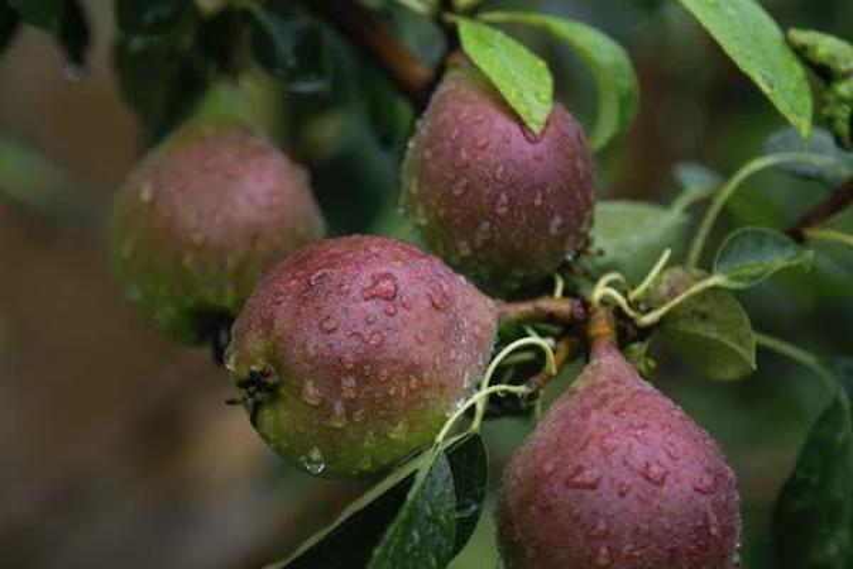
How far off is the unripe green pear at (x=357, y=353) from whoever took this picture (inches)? 18.6 in
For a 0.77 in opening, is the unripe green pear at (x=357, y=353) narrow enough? No
